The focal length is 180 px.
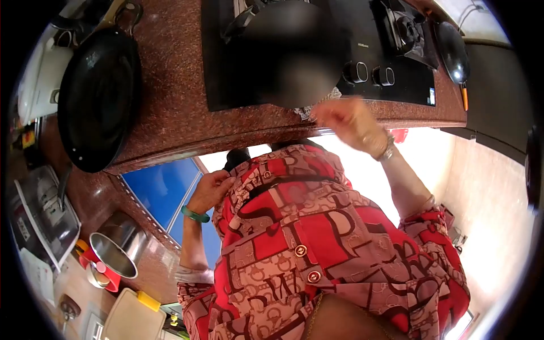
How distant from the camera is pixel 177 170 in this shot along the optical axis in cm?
103.7

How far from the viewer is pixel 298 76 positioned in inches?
12.21

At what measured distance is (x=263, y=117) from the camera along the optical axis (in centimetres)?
35.9

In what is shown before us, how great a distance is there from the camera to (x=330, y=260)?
147 mm

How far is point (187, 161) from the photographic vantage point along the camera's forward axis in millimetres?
1010

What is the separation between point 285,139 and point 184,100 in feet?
0.79

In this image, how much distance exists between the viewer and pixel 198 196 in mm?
321

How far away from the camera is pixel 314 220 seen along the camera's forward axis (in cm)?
17.7

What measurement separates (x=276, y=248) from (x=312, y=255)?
38 millimetres

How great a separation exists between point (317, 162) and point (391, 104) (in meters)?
0.32

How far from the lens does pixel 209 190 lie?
329 millimetres

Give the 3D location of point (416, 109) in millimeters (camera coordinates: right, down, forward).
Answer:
(479, -200, 410)

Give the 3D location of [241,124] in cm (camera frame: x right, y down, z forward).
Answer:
(-6.6, -9.4, 35.4)

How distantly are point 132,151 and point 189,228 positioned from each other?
0.23 m

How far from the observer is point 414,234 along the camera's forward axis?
0.18 metres

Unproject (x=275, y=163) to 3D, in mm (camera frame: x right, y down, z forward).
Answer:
(4, -11, 308)

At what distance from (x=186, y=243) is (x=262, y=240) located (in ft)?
0.67
